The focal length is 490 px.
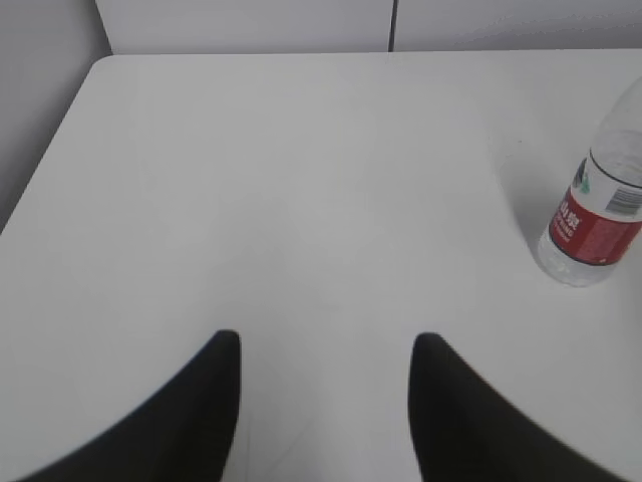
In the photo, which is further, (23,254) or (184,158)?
(184,158)

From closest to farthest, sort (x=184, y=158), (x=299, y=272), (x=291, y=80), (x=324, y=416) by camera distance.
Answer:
1. (x=324, y=416)
2. (x=299, y=272)
3. (x=184, y=158)
4. (x=291, y=80)

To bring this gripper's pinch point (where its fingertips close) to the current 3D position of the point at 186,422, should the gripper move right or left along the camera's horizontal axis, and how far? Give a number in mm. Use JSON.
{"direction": "left", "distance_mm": 24}

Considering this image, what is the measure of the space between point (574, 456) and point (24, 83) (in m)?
0.655

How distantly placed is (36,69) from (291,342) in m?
0.466

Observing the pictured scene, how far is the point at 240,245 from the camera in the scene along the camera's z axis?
459 mm

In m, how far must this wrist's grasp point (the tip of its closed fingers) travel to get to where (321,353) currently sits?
0.272

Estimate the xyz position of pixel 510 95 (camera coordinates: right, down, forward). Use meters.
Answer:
(0.238, -0.162, 0.627)

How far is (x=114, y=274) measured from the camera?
0.438 m

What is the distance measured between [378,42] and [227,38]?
8.48 inches

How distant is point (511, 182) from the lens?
517 millimetres

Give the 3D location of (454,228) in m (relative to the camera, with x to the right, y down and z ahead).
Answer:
(0.128, 0.004, 0.472)

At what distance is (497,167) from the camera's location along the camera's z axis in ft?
1.751

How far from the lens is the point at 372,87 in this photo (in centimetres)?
64.4

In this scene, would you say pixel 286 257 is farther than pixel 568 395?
Yes

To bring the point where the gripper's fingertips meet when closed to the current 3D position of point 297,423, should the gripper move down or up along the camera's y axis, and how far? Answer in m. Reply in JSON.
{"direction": "down", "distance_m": 0.107}

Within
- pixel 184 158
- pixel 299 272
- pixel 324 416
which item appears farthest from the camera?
pixel 184 158

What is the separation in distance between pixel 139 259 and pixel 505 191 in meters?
0.364

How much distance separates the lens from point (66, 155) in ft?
1.812

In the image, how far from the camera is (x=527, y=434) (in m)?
0.078

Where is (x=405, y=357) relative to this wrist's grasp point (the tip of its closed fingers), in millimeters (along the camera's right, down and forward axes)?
(63, 71, 259)

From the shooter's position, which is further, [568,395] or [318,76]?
[318,76]

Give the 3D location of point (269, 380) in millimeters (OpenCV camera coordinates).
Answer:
(-39, 116, 369)

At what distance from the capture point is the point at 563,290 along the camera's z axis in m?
0.422

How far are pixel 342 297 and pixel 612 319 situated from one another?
218mm

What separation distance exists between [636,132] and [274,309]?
0.954ft

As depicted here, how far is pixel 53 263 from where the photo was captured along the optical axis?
1.465ft
